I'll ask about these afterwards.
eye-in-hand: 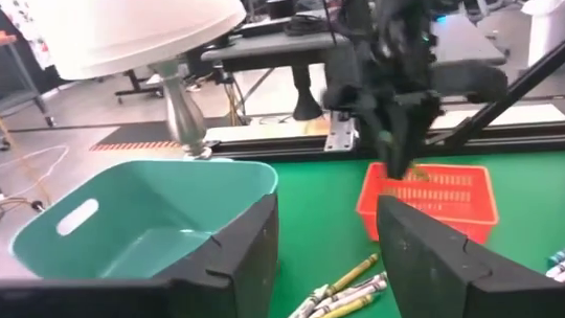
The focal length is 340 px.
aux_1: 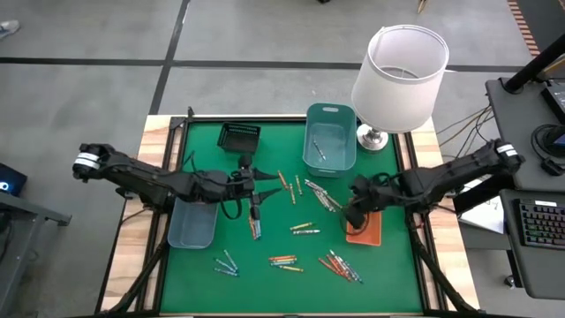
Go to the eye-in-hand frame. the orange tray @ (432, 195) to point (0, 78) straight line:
4.6 meters
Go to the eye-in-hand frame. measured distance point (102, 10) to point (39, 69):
5.4 meters
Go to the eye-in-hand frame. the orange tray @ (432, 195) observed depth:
0.5 meters
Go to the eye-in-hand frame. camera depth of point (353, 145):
0.6 meters
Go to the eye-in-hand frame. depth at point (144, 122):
3.5 meters
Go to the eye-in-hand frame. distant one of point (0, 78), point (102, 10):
Point (0, 78)
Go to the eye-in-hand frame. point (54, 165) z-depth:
3.0 meters
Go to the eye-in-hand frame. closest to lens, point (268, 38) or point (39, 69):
Point (268, 38)
